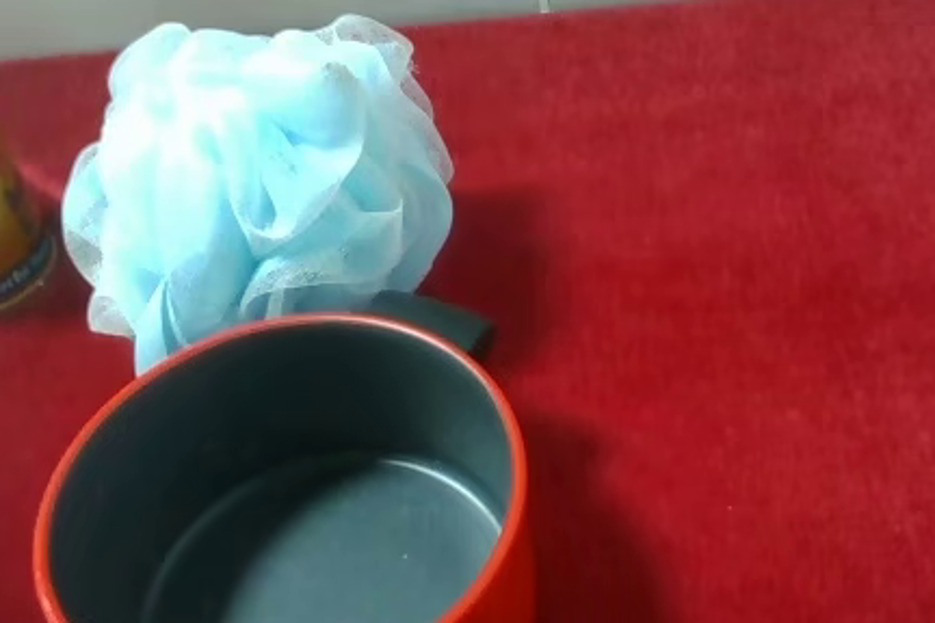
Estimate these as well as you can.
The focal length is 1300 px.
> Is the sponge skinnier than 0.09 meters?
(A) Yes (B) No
B
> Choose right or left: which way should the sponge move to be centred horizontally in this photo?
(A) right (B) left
A
